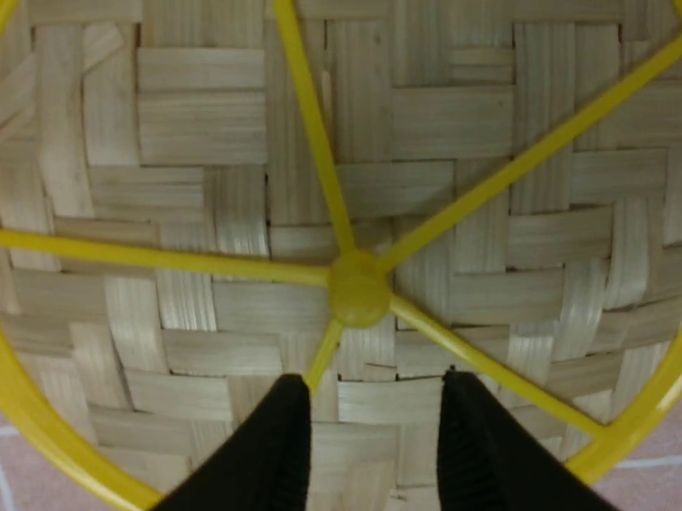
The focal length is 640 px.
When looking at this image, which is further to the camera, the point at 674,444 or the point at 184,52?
the point at 674,444

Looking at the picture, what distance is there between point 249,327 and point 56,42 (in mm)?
76

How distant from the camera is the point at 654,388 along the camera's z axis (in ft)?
0.571

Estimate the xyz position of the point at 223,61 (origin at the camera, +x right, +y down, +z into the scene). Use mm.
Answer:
(-25, -41, 138)

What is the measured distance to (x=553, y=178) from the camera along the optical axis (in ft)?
0.474

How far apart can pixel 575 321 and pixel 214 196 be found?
0.093 metres

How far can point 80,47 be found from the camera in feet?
0.463

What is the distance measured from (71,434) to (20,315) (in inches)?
1.45

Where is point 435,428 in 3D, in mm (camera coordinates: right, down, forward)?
(25, 46, 168)

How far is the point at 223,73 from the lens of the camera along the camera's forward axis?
139 mm

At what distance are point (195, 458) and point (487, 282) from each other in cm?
9.1

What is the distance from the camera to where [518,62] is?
13.8 cm

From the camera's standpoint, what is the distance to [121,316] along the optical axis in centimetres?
15.8

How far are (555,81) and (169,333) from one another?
0.107m

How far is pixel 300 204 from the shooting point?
5.65 inches

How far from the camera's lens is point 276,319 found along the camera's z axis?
15.4cm

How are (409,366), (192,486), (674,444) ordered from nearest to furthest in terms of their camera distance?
(192,486)
(409,366)
(674,444)

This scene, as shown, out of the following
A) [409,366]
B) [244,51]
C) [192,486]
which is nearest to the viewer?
[192,486]

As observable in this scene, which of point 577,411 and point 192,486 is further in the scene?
point 577,411

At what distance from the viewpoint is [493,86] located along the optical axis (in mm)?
138

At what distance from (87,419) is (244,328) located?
5.4 centimetres

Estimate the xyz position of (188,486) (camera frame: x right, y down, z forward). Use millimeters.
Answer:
(-19, 29, 80)
